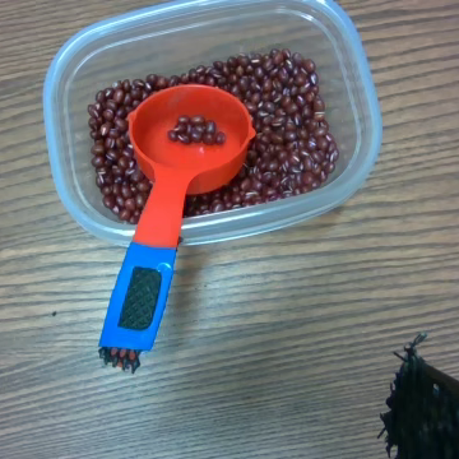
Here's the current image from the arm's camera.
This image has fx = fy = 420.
Question: How far do the arm's fingertips sit from the orange scoop at (203, 176)? Round it.
Answer: 5 in

